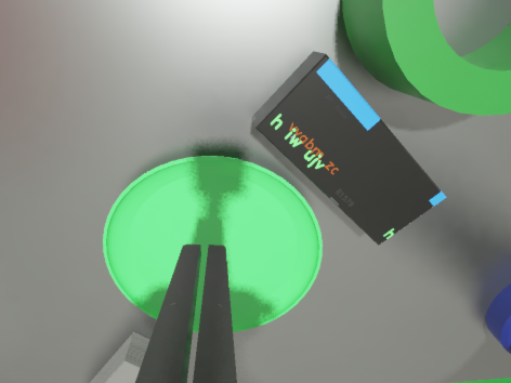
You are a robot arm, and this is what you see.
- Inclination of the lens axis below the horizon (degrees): 64
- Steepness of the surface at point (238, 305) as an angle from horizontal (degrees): 2
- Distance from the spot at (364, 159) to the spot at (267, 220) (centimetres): 7.3
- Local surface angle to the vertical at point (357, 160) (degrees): 90
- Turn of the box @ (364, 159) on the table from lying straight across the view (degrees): 45
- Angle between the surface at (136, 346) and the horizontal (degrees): 90
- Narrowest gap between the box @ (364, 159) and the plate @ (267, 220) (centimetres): 1.2
